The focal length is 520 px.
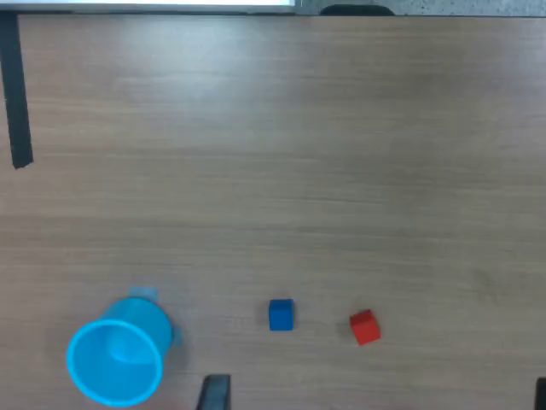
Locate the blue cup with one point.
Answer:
[118, 354]

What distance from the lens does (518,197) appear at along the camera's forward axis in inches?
21.29

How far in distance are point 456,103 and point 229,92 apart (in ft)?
0.75

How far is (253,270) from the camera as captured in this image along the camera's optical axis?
1.903 ft

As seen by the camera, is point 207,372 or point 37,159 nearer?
point 37,159

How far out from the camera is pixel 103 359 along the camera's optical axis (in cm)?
59.5

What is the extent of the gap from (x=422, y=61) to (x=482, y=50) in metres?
0.06

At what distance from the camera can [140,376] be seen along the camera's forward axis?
0.58 metres

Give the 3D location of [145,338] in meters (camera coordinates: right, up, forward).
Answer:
(-0.127, -0.133, 0.527)

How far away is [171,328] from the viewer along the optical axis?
60.4cm

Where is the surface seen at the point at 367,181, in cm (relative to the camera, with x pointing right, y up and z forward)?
(10.0, 2.6, 54.6)

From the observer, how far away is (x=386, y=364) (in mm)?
600

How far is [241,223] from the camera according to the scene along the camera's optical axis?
0.57 m

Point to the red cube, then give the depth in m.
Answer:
(364, 326), 0.562 m

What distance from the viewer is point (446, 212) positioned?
54.9cm

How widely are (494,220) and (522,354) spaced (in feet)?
0.53

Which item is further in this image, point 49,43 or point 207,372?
point 207,372

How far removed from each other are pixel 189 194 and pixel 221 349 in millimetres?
188

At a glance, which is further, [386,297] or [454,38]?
[386,297]

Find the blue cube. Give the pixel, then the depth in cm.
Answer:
(281,315), 56.3 cm
